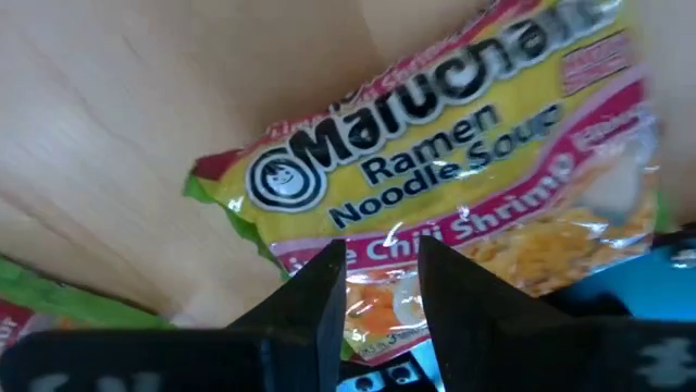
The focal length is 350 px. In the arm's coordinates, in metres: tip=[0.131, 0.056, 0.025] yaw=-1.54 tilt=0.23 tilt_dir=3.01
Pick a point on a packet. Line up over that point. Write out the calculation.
Packet: at (457, 185)
Where the gripper would land: (380, 239)
Gap right in the picture ≈ 0.023 m
Gap up in the picture ≈ 0.018 m
Picture right, in the arm's axes = (cos(yaw), sin(yaw)) = (cos(-1.54), sin(-1.54)) = (0.031, -1.000)
Picture up, in the arm's axes = (-sin(yaw), cos(yaw)) = (1.000, 0.031)
Move = gap right · picture right + gap up · picture up = 0.023 · (0.031, -1.000) + 0.018 · (1.000, 0.031) = (0.019, -0.022) m
Target = tip + move = (0.131, 0.056) + (0.019, -0.022) = (0.150, 0.034) m
Length of the move = √(0.019² + (-0.022)²) = 0.029 m
Lined up before moving (within 0.02 m)? 0.029 ≥ 0.02, so no
